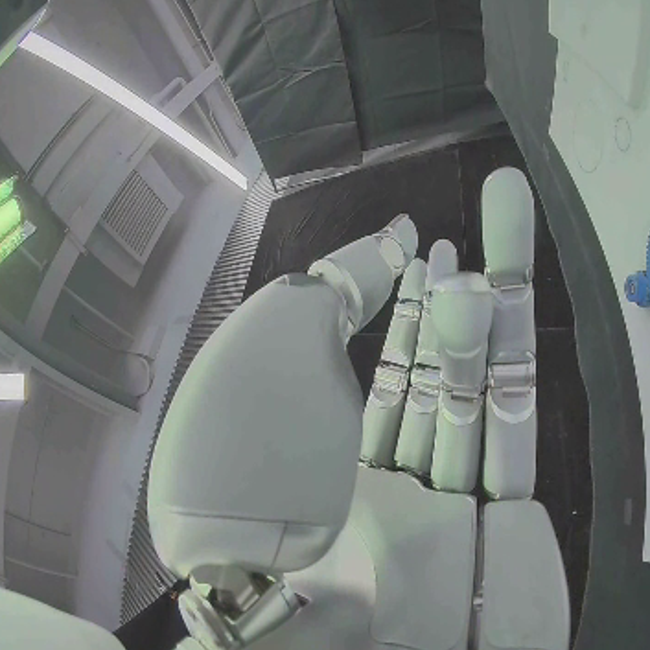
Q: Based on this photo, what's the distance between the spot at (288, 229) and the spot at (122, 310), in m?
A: 1.37
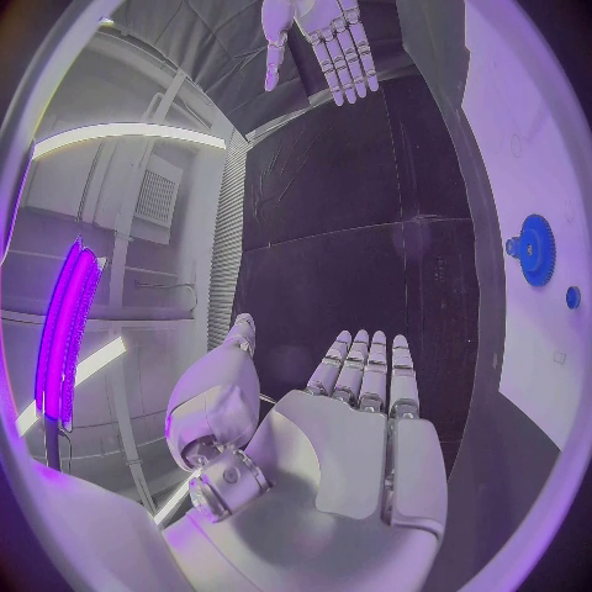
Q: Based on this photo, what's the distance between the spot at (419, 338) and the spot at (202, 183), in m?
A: 2.34
